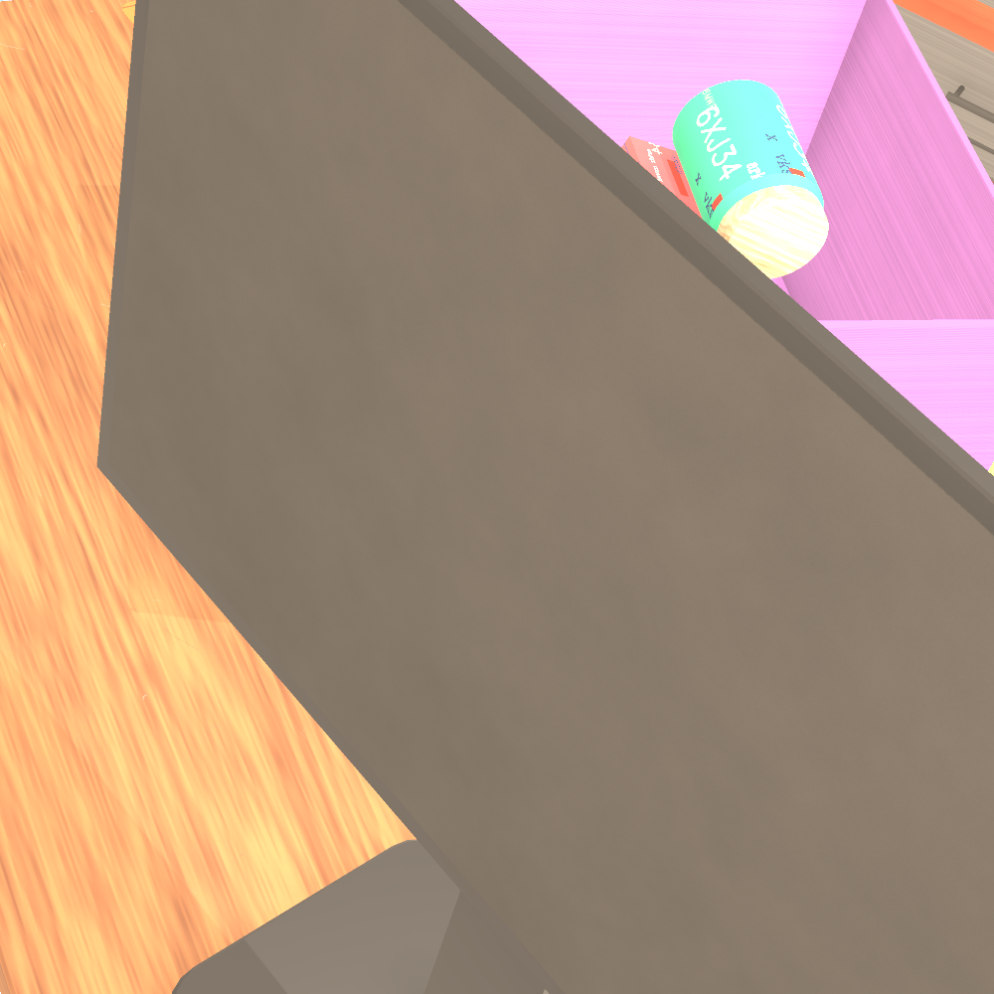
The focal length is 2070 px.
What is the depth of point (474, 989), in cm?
89.3
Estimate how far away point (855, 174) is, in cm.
127.4
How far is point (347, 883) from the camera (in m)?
1.00
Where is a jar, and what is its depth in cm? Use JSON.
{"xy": [751, 175], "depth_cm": 114.7}
